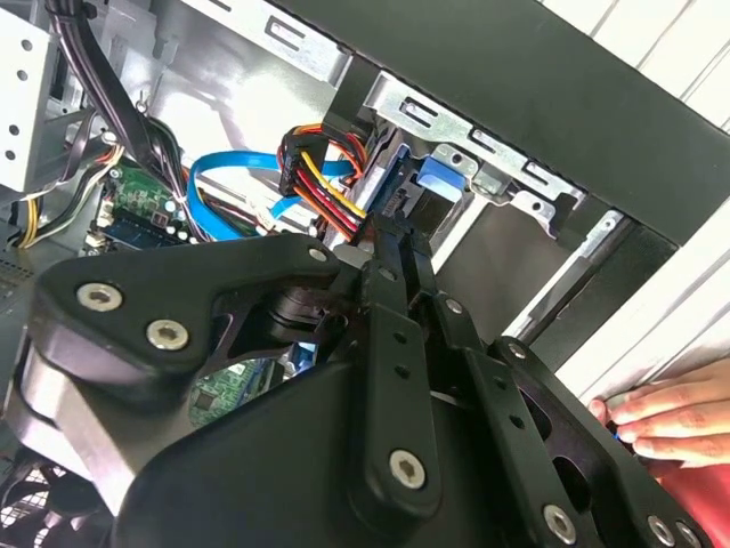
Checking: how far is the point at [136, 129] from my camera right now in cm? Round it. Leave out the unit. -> 20
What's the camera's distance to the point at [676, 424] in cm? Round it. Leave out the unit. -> 37
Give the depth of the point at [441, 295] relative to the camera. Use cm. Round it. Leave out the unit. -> 14
